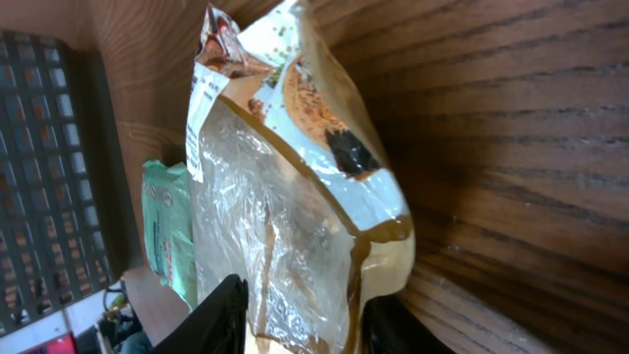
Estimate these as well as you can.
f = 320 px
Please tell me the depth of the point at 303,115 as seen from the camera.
Roughly 81 mm from the viewpoint.
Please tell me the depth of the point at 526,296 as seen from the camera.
Roughly 81 mm from the viewpoint.
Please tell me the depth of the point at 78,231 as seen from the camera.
Roughly 420 mm from the viewpoint.
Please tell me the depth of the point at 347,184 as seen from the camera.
Roughly 76 mm from the viewpoint.
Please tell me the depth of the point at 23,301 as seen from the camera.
Roughly 393 mm from the viewpoint.
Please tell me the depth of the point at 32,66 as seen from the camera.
Roughly 374 mm from the viewpoint.
